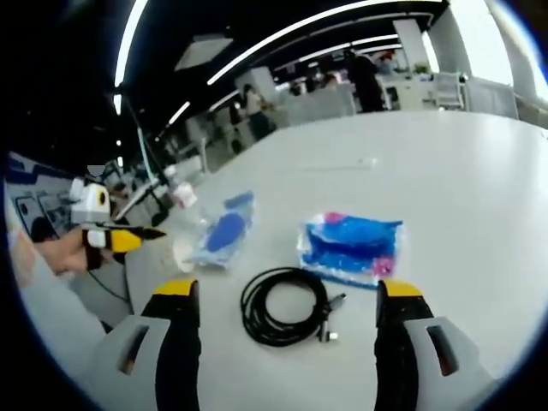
**Question:** Tell me the distance between the camera and pixel [344, 257].
**Answer:** Its depth is about 21.7 cm.

**Question:** Between pixel [256, 175] and pixel [247, 205], what's closest to the camera?
**Answer:** Pixel [247, 205].

**Question:** Could you estimate how far pixel [220, 322] is from the camera?
**Answer:** 19.9 cm from the camera.

